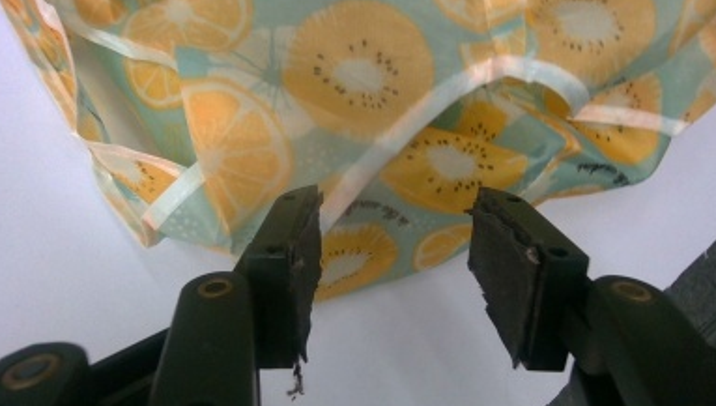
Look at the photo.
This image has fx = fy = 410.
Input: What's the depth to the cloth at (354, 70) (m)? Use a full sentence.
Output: In camera coordinates, the cloth at (354, 70) has a depth of 0.131 m.
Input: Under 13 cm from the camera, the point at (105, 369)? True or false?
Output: true
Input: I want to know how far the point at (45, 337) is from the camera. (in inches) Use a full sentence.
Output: The camera is separated from the point at (45, 337) by 6.7 in.
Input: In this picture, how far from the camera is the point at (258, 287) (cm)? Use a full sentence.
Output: From the viewpoint of this photo, the point at (258, 287) is 7.3 cm away.
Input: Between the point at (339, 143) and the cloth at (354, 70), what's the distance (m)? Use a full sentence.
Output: The Euclidean distance from the point at (339, 143) to the cloth at (354, 70) measures 0.025 m.
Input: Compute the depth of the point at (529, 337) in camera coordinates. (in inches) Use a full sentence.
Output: The depth of the point at (529, 337) is 3.1 in.
